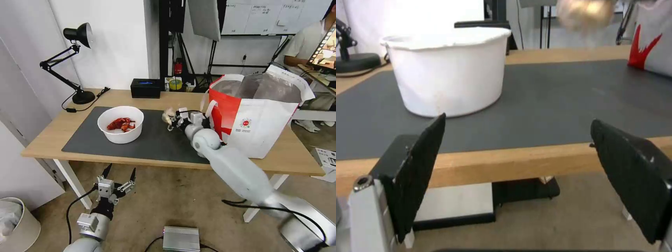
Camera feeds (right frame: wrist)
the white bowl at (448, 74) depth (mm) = 279
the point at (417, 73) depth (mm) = 280
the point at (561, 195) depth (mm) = 1292
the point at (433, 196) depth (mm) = 1116
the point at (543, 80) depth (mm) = 470
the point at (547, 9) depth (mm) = 2701
